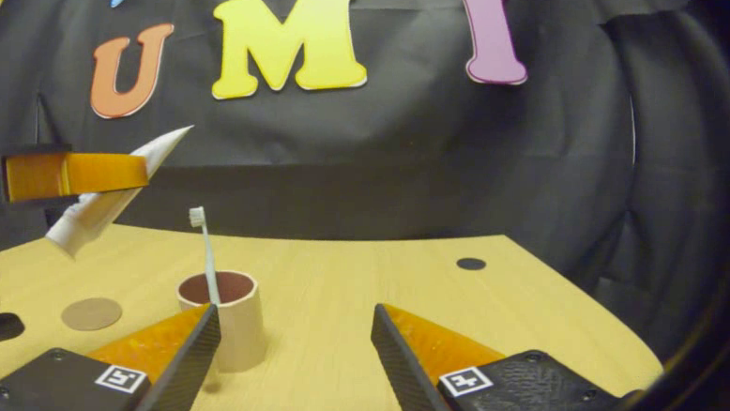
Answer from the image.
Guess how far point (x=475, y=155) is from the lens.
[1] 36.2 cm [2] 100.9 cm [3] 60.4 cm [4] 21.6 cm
[3] 60.4 cm
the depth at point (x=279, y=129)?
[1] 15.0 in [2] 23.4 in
[2] 23.4 in
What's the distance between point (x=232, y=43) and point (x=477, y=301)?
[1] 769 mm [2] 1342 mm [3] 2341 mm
[1] 769 mm
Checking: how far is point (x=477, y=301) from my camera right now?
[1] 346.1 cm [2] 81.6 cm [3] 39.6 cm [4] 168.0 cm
[3] 39.6 cm
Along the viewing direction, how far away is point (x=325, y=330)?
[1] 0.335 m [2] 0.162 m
[1] 0.335 m
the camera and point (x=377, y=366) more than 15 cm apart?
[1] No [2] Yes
[2] Yes
